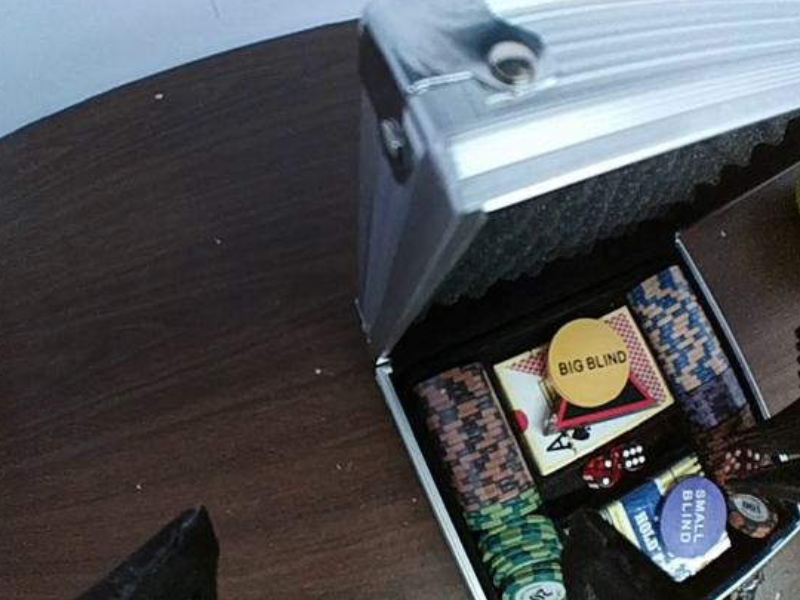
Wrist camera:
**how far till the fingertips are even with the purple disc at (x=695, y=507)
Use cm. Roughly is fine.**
9

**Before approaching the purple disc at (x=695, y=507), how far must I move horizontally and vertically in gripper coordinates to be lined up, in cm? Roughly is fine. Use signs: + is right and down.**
[+17, +12]

